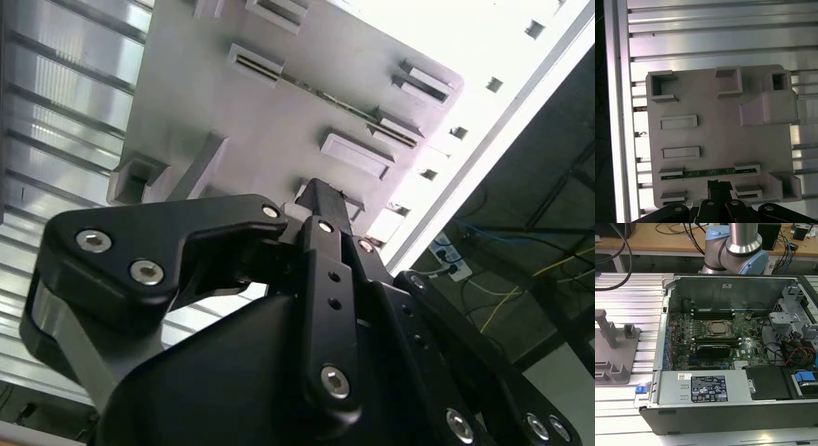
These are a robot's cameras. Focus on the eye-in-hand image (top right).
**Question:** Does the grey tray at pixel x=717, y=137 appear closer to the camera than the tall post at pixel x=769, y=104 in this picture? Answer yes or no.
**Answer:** no

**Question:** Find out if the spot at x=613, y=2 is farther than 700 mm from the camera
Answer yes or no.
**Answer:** no

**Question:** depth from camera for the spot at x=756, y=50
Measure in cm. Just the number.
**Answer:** 31.6

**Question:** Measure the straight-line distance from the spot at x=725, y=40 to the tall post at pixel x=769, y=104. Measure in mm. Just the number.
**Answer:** 188

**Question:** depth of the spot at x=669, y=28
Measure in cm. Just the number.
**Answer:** 31.6

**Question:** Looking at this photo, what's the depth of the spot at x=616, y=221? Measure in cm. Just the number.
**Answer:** 108.0

